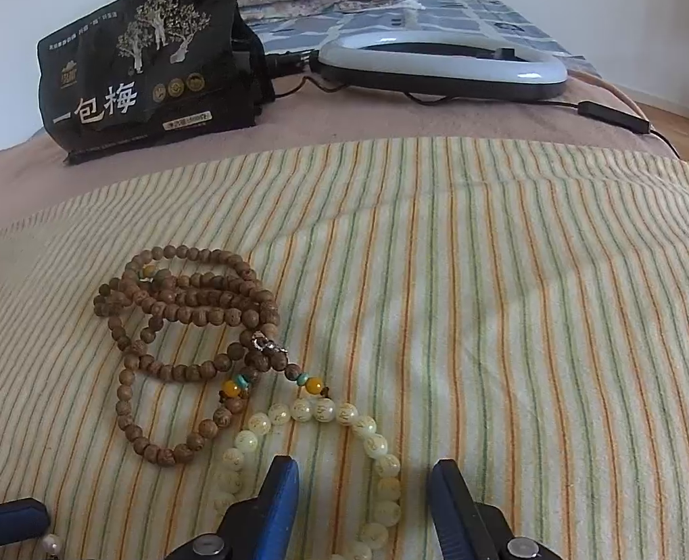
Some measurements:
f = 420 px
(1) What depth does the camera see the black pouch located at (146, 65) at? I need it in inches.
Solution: It's roughly 11.9in from the lens.
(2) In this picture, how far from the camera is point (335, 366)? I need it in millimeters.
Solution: 146mm or so.
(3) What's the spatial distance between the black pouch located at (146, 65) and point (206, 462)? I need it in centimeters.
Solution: That's roughly 33.6cm.
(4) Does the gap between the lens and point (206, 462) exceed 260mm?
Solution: No
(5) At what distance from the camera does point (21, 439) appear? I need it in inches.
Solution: Depth: 5.4in.
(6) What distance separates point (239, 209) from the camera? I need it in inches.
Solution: About 8.9in.
